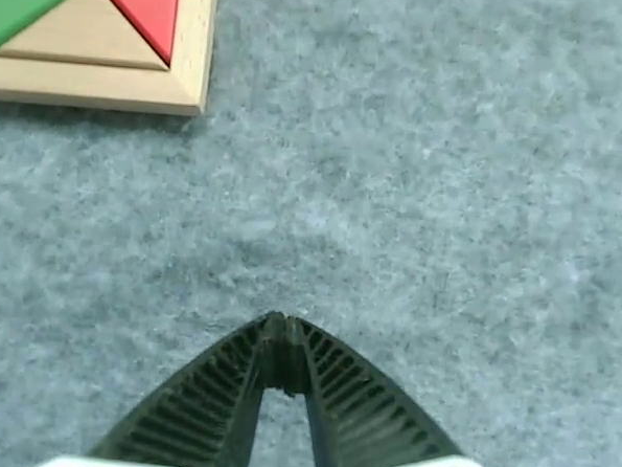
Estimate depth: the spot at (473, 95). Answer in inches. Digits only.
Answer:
5.9
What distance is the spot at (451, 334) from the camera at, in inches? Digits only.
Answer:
5.4
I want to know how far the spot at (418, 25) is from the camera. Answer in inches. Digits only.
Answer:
6.0
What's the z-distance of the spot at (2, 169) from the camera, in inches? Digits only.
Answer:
5.4
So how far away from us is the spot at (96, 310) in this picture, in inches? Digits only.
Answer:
5.2
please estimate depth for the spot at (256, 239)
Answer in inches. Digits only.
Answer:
5.5
